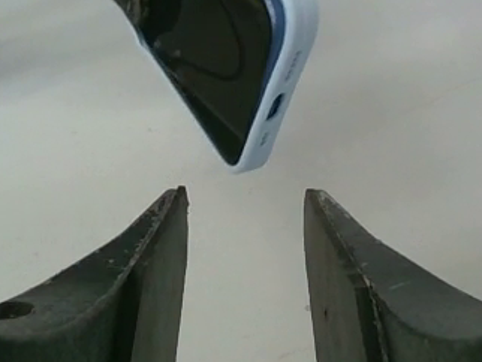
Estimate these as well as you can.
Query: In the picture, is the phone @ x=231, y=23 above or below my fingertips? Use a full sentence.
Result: The phone @ x=231, y=23 appears above the fingertips in the picture.
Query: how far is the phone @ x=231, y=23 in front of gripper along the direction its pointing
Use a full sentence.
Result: The axial distance from the jaws to the phone @ x=231, y=23 is 6.8 cm.
